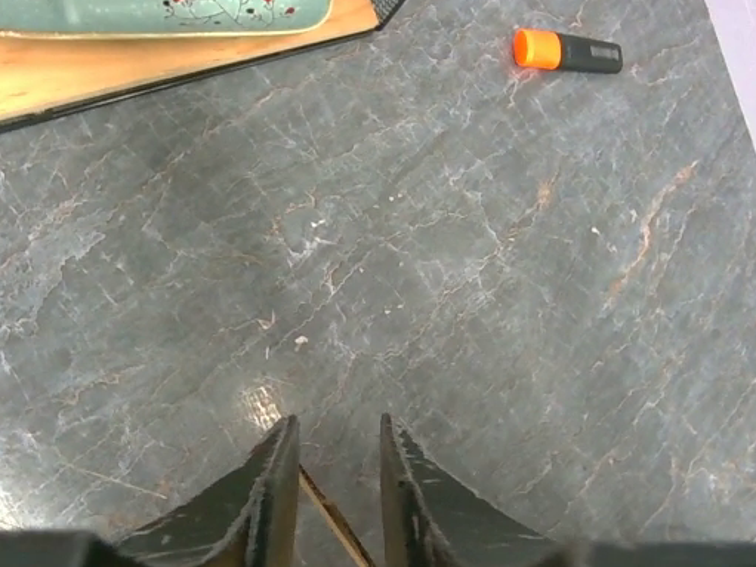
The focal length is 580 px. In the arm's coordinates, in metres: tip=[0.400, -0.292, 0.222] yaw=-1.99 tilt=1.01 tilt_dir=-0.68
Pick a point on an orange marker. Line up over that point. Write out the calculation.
Orange marker: pixel (539, 48)
Where the gripper would land: (208, 412)
Gap right in the picture ≈ 0.235 m
Gap up in the picture ≈ 0.268 m
Picture right, in the arm's axes = (cos(yaw), sin(yaw)) = (cos(-1.99), sin(-1.99)) = (-0.407, -0.913)
Picture up, in the arm's axes = (-sin(yaw), cos(yaw)) = (0.913, -0.407)
Move = gap right * picture right + gap up * picture up = 0.235 * (-0.407, -0.913) + 0.268 * (0.913, -0.407) = (0.149, -0.324) m
New position = tip + move = (0.400, -0.292) + (0.149, -0.324) = (0.549, -0.616) m
Distance to move = sqrt(0.149^2 + (-0.324)^2) = 0.357 m
Lined up to begin with (within 0.02 m)? 0.357 >= 0.02, so no
